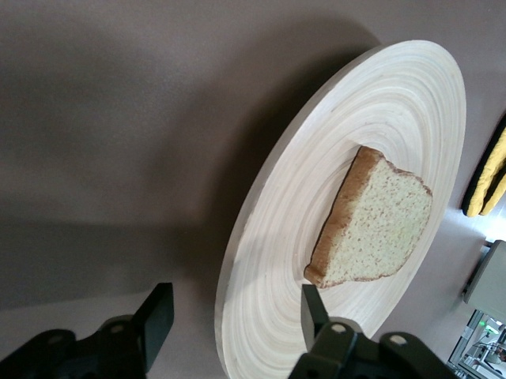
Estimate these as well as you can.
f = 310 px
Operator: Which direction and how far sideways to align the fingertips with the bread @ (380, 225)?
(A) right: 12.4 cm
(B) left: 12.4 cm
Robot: (A)
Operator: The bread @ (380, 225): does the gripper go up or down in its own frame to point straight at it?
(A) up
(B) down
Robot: (A)
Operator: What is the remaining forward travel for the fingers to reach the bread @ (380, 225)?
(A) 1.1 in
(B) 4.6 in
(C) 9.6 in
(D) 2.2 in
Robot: (B)
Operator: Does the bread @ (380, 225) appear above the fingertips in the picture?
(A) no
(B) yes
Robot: (B)
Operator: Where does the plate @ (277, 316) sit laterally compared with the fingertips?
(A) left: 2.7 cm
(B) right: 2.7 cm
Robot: (B)
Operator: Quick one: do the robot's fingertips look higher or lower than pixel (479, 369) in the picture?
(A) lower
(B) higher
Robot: (B)
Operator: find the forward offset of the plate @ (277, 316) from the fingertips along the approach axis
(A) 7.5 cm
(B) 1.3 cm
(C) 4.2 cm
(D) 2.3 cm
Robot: (A)
